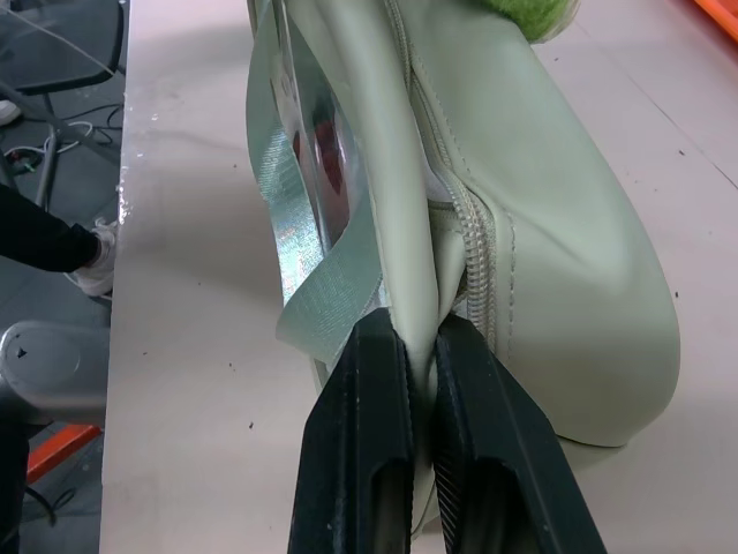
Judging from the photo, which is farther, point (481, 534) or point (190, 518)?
point (190, 518)

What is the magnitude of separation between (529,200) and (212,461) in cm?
18.6

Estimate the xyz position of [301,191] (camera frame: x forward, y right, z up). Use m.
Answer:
(0.209, -0.028, 0.039)

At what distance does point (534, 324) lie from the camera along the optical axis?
3.75 inches

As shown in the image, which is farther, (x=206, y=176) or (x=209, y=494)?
(x=206, y=176)

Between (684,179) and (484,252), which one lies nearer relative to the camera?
(484,252)

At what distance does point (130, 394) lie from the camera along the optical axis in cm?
23.1

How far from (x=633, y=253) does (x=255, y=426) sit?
18.1 centimetres

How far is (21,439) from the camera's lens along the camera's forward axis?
0.35 meters

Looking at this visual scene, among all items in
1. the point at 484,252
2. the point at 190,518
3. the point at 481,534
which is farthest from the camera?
the point at 190,518

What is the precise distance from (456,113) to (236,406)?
0.17m

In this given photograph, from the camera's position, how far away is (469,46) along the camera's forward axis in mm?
117

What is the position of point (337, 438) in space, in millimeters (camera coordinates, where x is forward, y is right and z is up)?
(63, -4, -22)

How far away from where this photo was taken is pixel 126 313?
25.6cm

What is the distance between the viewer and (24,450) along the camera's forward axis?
0.35 meters

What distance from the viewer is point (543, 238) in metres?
0.10

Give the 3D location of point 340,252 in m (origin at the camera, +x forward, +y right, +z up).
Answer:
(0.122, -0.006, 0.006)

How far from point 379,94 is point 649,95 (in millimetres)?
330

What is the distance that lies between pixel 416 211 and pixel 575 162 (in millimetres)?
47

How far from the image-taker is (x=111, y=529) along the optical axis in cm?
19.8

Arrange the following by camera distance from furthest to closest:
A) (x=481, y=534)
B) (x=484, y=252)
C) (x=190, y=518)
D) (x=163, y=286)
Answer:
(x=163, y=286) → (x=190, y=518) → (x=484, y=252) → (x=481, y=534)

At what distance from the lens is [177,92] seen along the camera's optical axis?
1.201ft

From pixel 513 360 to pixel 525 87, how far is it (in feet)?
0.23
